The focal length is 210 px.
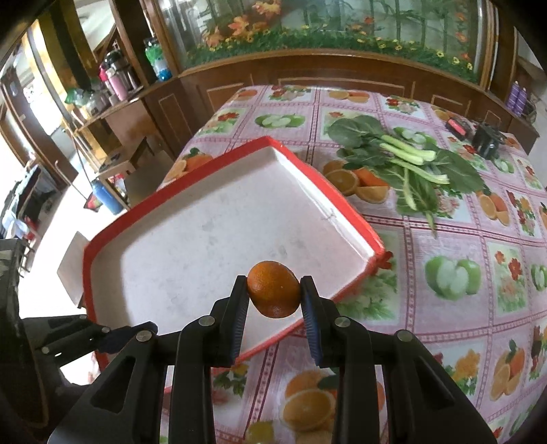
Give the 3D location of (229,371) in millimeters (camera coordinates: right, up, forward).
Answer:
(-37, -125, 150)

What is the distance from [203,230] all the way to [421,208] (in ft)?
0.81

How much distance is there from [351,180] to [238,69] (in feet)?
3.30

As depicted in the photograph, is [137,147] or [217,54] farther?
[137,147]

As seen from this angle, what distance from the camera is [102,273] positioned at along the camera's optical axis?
19.9cm

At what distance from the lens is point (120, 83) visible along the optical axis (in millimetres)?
776

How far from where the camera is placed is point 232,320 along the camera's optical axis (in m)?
0.08

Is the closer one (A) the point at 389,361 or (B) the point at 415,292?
(A) the point at 389,361

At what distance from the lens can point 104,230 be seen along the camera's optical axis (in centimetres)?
20.7

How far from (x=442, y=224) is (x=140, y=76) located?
1531 millimetres

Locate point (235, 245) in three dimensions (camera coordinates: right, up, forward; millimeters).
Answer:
(-36, -18, 206)

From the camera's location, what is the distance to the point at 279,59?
77.8cm

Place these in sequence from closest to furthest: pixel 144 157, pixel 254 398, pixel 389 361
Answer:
pixel 389 361
pixel 254 398
pixel 144 157

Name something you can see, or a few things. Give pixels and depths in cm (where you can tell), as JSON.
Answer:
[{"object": "pink fruit-print tablecloth", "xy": [444, 324]}, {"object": "small orange", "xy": [274, 289], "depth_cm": 10.4}]

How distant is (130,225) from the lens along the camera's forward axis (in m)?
0.23

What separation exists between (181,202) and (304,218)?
0.15 meters

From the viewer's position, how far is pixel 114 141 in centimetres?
136.7

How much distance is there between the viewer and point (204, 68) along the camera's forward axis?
2.740 ft
